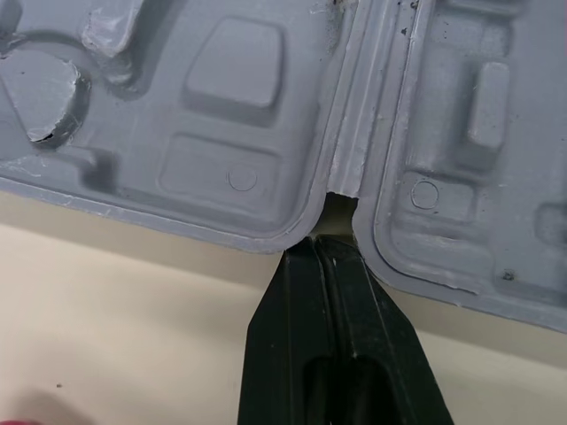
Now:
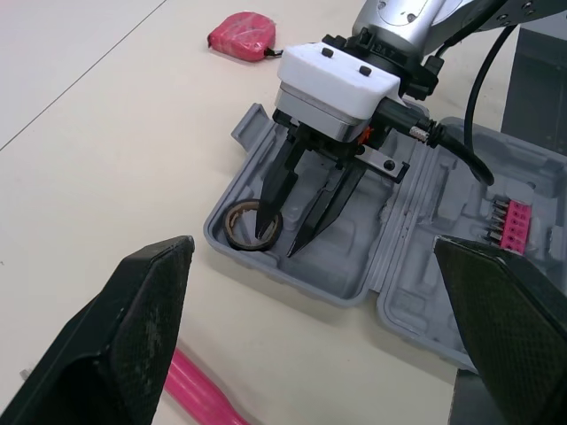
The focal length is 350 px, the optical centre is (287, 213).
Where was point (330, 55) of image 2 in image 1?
out of view
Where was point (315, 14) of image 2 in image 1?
out of view
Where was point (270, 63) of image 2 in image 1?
out of view
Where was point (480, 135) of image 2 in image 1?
out of view
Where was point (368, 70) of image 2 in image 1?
out of view
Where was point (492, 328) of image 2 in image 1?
on the gripper
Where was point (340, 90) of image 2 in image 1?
out of view
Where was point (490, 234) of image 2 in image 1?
out of view
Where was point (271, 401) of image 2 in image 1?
out of view
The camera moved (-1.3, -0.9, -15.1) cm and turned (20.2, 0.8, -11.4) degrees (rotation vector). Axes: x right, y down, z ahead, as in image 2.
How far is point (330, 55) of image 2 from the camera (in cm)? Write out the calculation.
Match in image 1: out of view, so can't triangulate
Estimated depth ≈ 15.4 cm
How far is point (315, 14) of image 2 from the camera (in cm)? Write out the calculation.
Match in image 1: out of view, so can't triangulate
Estimated depth ≈ 40.6 cm
